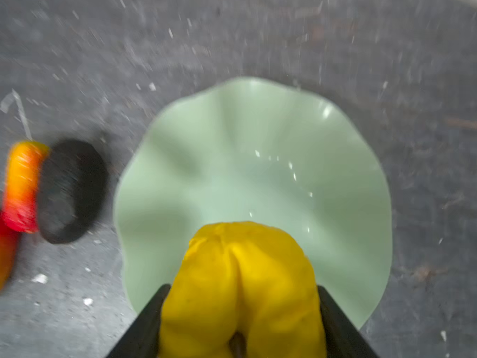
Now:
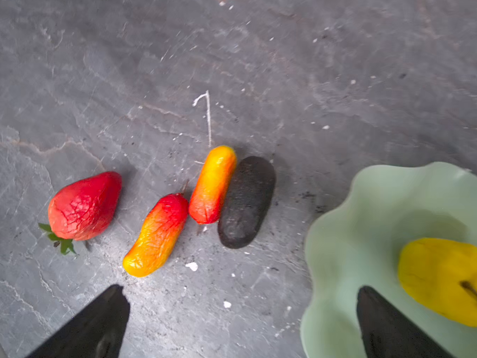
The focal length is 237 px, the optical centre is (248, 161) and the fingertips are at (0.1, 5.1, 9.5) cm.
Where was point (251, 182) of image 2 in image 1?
[54, 167]
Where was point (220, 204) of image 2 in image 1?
[35, 203]
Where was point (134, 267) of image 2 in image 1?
out of view
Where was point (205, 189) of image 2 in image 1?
[12, 194]
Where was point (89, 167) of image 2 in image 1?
out of view
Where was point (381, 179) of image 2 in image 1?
[185, 115]
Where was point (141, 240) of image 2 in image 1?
out of view
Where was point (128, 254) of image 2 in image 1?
out of view
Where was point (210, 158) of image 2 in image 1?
[11, 159]
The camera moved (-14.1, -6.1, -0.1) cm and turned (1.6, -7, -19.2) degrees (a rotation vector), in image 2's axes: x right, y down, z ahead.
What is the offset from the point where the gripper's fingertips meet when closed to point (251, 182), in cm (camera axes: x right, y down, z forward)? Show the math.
In image 1: (54, 167)
Lens distortion: small
Without the rotation = (54, 167) rotated by (-1.6, 7, 19.2) degrees = (105, 119)
Disparity in x = 105 − 251 = -146 px
Pixels from centre = 105 − 248 = -143 px
Depth = (focal length × move right − pixels from centre × move ahead) / disparity = (237 × (-14.1) − (-143) × (-0.1)) / (-146) = (-3341.7 − 14.3) / (-146) = -3356 / (-146) = 23.0 cm
Right of the camera = (x − centre x) × depth / focal length = (251 − 248) × 23.0 / 237 = 0.3 cm
Down from the camera = (y − centre y) × depth / focal length = (182 − 161) × 23.0 / 237 = 2.0 cm
Offset = (right, down, depth) − fingertips = (0.3, 2.0, 23.0) − (0.1, 5.1, 9.5) = (0.2, -3.1, 13.5) cm
If I closed now, would that point be between the fingertips? no
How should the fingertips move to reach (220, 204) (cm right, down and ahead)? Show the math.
In image 1: (35, 203)
Lens distortion: small
Without the rotation = (35, 203) rotated by (-1.6, 7, 19.2) degrees = (79, 144)
Disparity in x = 79 − 220 = -141 px
Pixels from centre = 79 − 248 = -169 px
Depth = (focal length × move right − pixels from centre × move ahead) / disparity = (237 × (-14.1) − (-169) × (-0.1)) / (-141) = (-3341.7 − 16.9) / (-141) = -3358.6 / (-141) = 23.8 cm
Right of the camera ≈ -2.9 cm
Down from the camera ≈ 4.0 cm
Offset = (right, down, depth) − fingertips = (-2.9, 4.0, 23.8) − (0.1, 5.1, 9.5) = (-3.0, -1.1, 14.3) cm
If I closed now, would that point be between the fingertips? no
